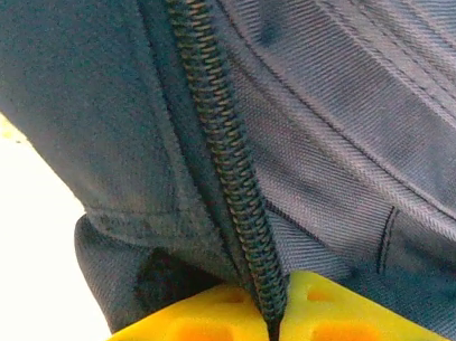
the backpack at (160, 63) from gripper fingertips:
55 mm
